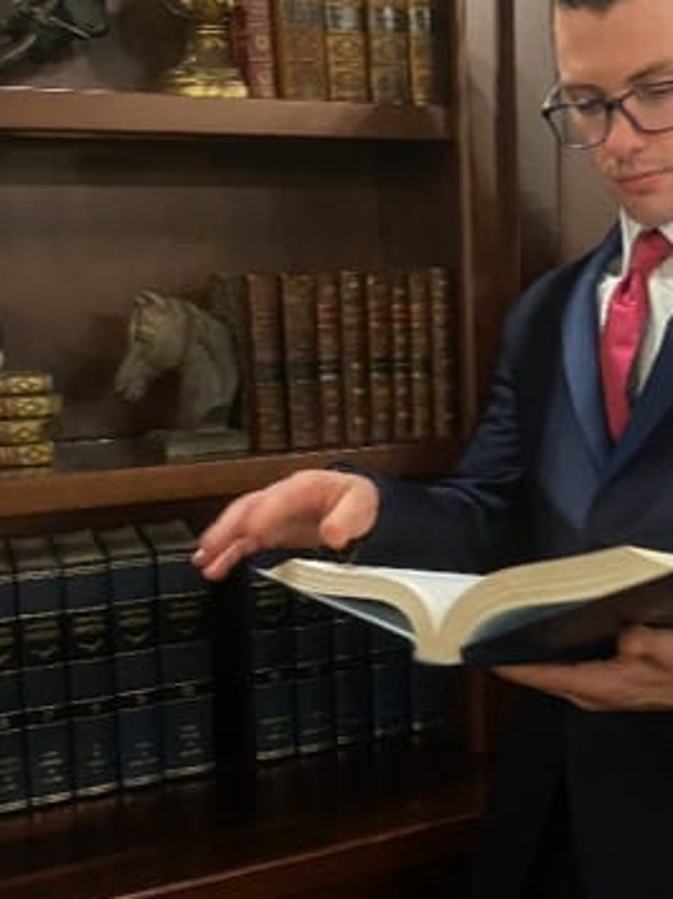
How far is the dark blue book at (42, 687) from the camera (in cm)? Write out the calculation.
Edge pixels: (36, 538), (51, 802)
True size ≈ 30.4 cm
Size in the image = √((51 - 36)² + (802 - 538)²) = 264 px
Focal length ≈ 1380 px
Depth = focal length × true size / size in the image = 1380 × 30.4 / 264 = 158.9 cm
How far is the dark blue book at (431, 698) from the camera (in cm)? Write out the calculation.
Edge pixels: (417, 662), (417, 735)
True size ≈ 9.6 cm
Size in the image = 735 - 662 = 73 px
Depth = focal length × true size / size in the image = 1380 × 9.6 / 73 = 181.5 cm
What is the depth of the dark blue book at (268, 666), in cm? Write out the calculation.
Edge pixels: (261, 577), (268, 762)
True size ≈ 23.2 cm
Size in the image = √((268 - 261)² + (762 - 577)²) = 185 px
Depth = focal length × true size / size in the image = 1380 × 23.2 / 185 = 173.1 cm
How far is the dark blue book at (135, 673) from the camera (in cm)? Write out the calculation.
Edge pixels: (127, 526), (143, 783)
True size ≈ 30.5 cm
Size in the image = √((143 - 127)² + (783 - 526)²) = 257 px
Depth = focal length × true size / size in the image = 1380 × 30.5 / 257 = 163.8 cm
